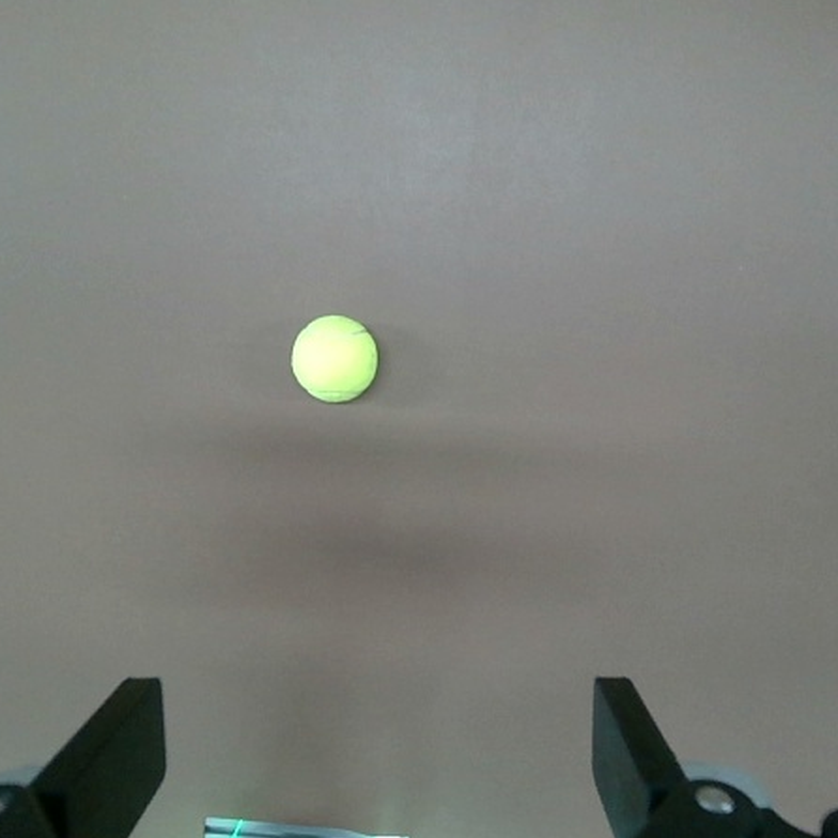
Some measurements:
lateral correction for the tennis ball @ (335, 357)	Left by 58 mm
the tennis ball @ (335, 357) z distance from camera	545 mm
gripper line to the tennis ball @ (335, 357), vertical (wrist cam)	Up by 70 mm
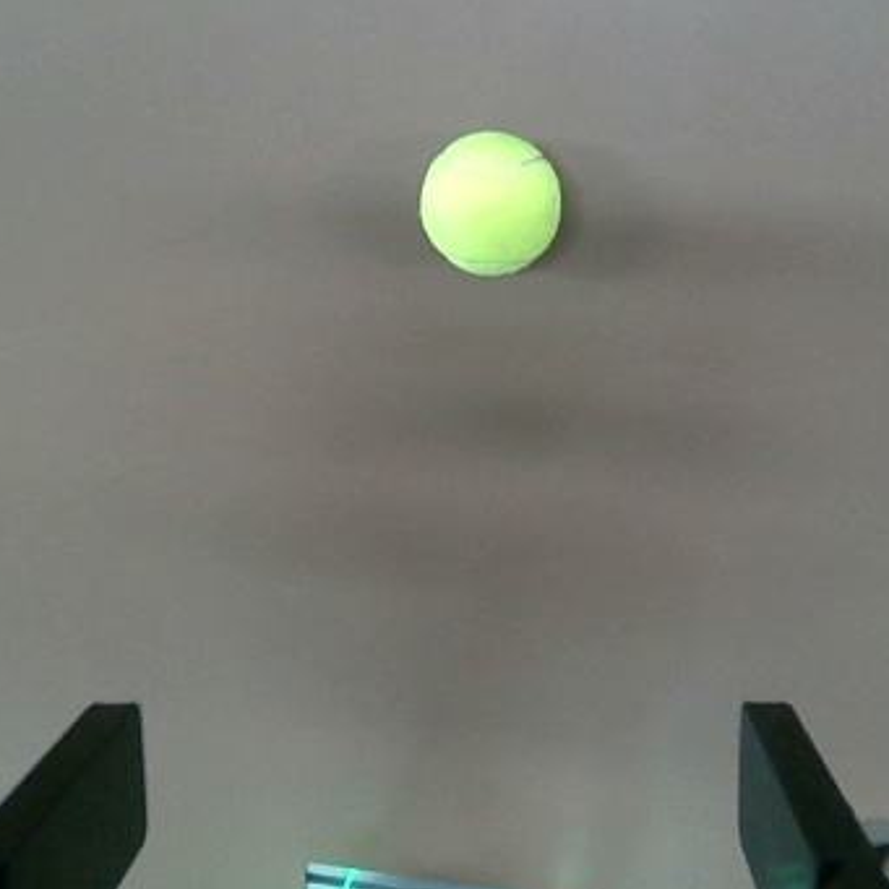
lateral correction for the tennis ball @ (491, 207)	Right by 2 mm
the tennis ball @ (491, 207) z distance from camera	456 mm
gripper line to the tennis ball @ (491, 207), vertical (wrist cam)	Up by 95 mm
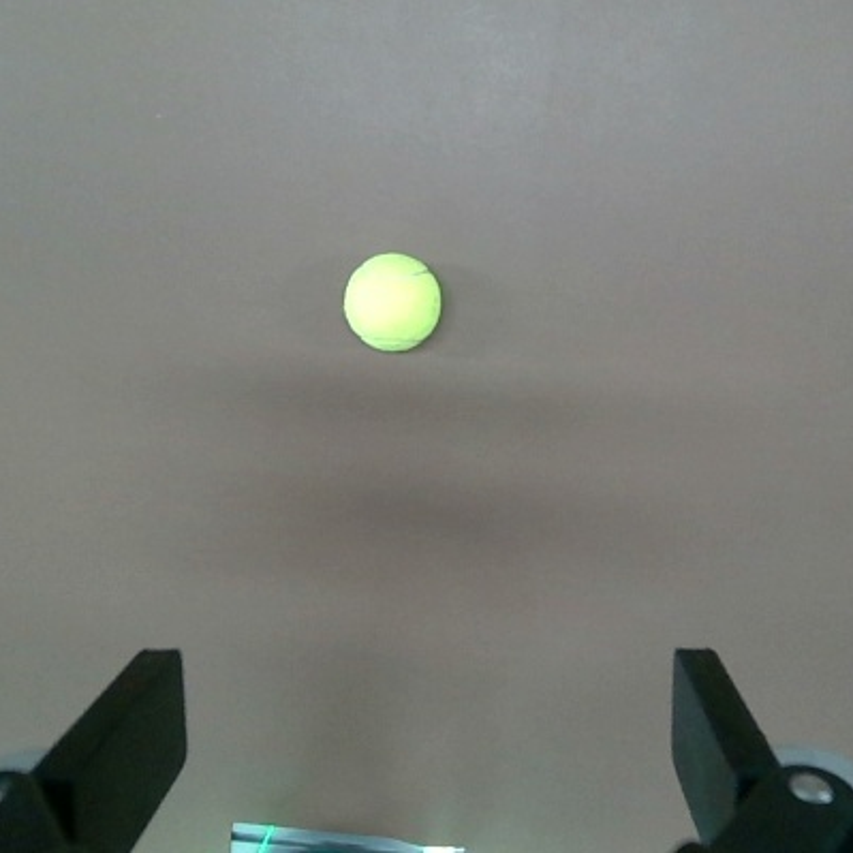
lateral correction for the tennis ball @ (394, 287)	Left by 49 mm
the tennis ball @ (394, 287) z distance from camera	548 mm
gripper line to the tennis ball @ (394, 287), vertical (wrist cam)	Up by 69 mm
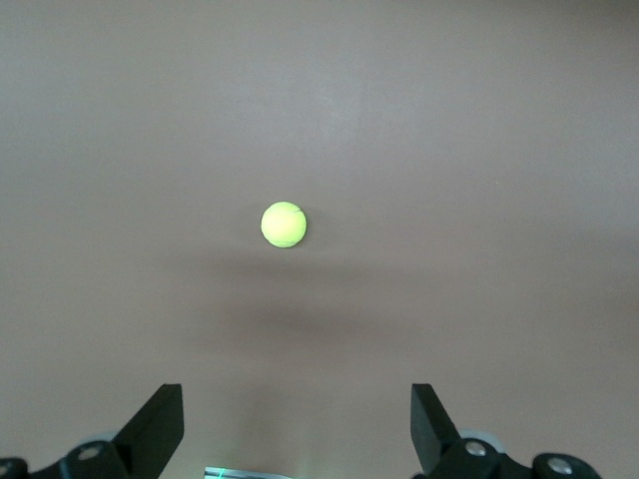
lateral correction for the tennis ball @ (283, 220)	Left by 46 mm
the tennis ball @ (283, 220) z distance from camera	548 mm
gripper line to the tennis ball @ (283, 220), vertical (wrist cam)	Up by 62 mm
